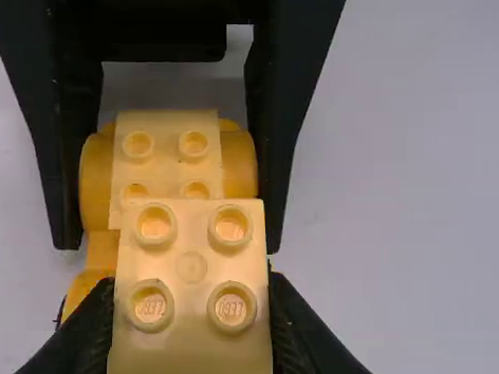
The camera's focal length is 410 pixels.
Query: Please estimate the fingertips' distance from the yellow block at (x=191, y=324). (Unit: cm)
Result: 1.3 cm.
